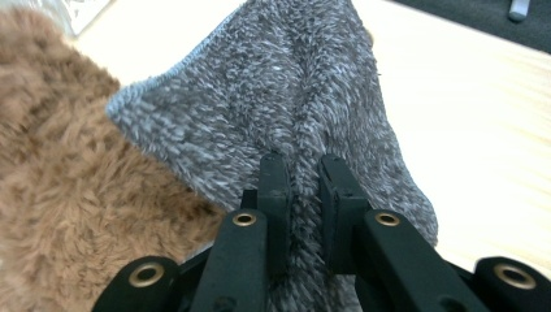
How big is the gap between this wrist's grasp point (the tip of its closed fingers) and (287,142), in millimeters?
12

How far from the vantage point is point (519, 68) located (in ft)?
1.040

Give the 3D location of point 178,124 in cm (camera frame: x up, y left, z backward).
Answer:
(1.2, 3.6, -10.5)

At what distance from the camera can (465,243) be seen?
0.759 ft

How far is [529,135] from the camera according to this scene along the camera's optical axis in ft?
0.917

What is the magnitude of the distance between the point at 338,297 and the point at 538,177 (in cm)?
28.5

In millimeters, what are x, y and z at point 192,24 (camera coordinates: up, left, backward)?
(147, 92, -314)

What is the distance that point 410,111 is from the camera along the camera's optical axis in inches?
11.16

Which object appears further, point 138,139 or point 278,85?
point 278,85

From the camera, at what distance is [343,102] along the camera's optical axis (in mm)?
123

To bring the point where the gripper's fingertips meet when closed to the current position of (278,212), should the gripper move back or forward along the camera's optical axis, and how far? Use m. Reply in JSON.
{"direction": "back", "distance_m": 0.036}

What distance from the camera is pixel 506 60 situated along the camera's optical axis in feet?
1.053

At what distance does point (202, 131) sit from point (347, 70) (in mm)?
73

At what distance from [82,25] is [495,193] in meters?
0.444

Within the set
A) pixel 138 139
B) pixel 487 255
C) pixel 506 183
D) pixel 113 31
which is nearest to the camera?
pixel 138 139

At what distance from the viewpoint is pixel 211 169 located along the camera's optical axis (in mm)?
99

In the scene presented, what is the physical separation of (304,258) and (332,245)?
1.4 cm

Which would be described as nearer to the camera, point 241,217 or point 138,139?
point 241,217

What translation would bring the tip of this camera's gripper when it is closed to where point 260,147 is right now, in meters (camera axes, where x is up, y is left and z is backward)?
(0.010, 0.015, -0.004)

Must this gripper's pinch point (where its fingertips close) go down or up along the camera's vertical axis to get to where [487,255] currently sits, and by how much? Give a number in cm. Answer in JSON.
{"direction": "down", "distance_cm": 7.5}

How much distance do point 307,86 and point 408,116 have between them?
193 millimetres

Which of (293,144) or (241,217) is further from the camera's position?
(293,144)

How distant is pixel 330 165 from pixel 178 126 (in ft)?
0.186

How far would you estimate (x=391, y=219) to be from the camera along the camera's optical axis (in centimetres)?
7.1

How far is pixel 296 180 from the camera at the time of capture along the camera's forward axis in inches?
3.96

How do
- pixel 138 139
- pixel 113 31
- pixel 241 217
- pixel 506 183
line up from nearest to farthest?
pixel 241 217 → pixel 138 139 → pixel 506 183 → pixel 113 31

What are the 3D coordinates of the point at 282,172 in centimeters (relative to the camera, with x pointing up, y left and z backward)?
(-0.5, -0.2, -9.0)
